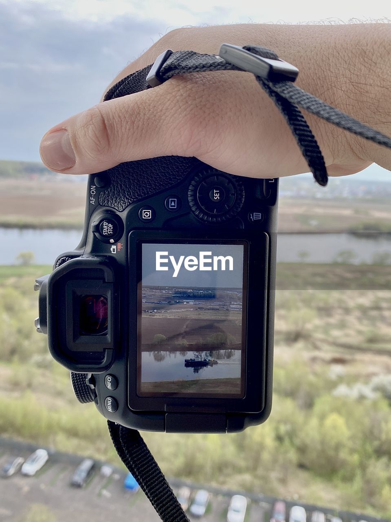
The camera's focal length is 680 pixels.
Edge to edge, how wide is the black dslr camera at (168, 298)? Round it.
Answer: 12 centimetres
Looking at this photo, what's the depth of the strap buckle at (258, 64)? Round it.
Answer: 23 centimetres
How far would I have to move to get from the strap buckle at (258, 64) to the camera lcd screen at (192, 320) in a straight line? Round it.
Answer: 11 centimetres
